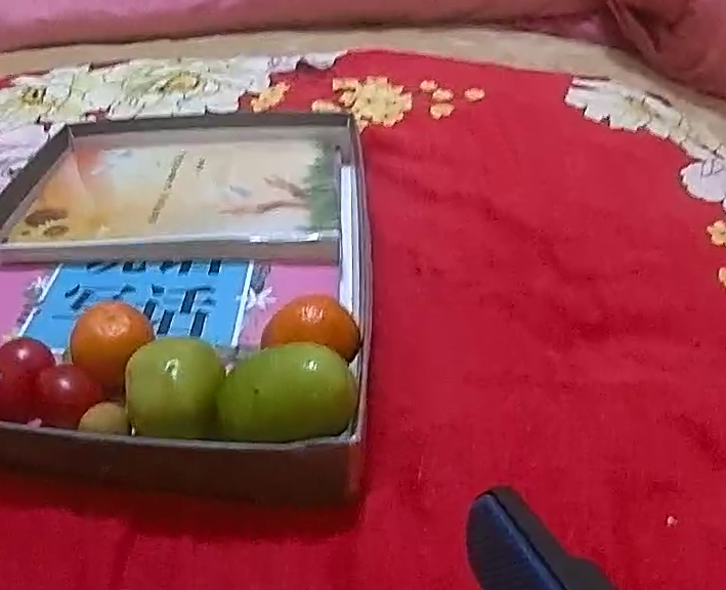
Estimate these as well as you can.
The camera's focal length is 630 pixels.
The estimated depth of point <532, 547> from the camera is 9.4 centimetres.
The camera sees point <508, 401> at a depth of 26.1 centimetres.
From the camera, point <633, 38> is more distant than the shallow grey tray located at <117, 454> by 46.4 centimetres.
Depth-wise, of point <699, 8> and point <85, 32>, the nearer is point <699, 8>.
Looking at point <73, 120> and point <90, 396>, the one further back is point <73, 120>.
